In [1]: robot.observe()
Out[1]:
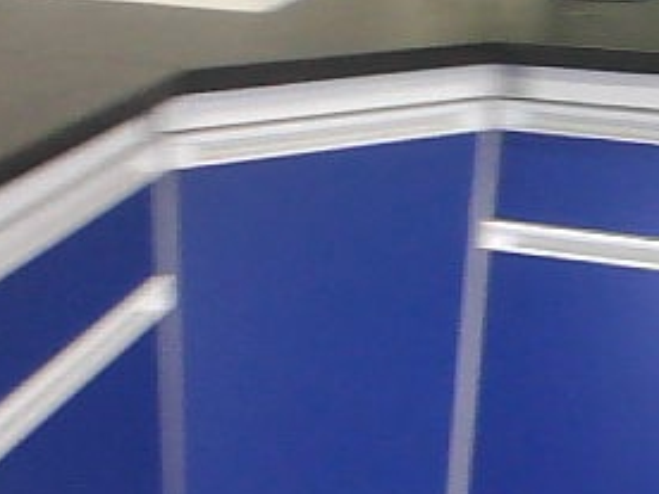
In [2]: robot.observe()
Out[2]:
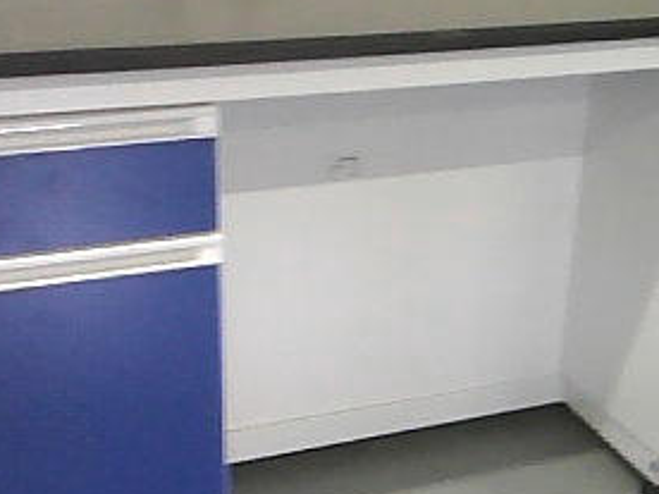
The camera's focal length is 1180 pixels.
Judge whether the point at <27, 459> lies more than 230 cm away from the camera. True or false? false
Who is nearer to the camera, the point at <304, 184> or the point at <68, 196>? the point at <68, 196>
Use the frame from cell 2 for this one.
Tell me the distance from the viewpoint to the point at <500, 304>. about 194 cm
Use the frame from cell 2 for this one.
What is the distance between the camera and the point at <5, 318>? about 129 cm
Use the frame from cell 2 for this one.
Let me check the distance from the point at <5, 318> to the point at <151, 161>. about 23 cm
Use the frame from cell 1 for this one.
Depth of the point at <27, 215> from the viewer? about 81 cm
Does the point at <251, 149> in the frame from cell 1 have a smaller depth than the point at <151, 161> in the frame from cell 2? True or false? true
